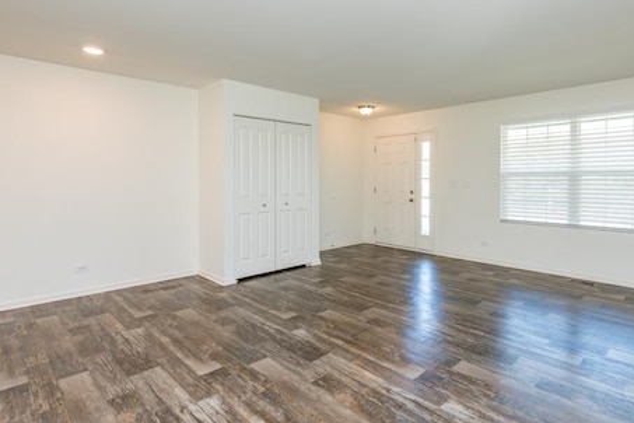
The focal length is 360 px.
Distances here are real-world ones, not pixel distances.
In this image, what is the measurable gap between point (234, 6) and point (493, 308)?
3.70 metres

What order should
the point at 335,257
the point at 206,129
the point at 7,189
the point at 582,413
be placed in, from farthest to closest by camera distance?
the point at 335,257 > the point at 206,129 > the point at 7,189 > the point at 582,413

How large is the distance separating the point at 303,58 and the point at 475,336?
3152mm

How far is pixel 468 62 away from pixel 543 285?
297 cm

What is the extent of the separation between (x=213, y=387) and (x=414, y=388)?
4.36 ft

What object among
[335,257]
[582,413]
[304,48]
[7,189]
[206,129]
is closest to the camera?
[582,413]

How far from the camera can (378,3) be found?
2485mm

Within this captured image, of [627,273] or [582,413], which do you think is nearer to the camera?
[582,413]

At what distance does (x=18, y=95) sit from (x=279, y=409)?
4.23 metres

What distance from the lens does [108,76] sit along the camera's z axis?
457 cm

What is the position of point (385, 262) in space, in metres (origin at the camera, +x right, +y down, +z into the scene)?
(1.15, 0.82, 5.90)

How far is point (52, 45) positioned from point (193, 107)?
6.00 feet

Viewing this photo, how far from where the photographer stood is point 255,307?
403 centimetres

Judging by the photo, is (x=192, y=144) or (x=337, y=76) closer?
(x=337, y=76)

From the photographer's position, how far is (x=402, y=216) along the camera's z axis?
694 cm

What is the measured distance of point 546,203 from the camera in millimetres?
5032

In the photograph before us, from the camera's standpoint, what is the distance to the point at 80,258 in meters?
4.57

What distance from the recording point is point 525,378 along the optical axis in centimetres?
246

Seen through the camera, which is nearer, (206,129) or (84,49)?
(84,49)

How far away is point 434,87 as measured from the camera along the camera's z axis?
4.75m

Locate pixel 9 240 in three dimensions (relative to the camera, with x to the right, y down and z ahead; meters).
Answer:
(-3.23, 0.28, 4.15)

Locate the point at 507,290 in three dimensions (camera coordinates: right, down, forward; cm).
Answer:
(234, 96, 430)

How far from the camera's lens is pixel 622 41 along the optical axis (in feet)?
9.78
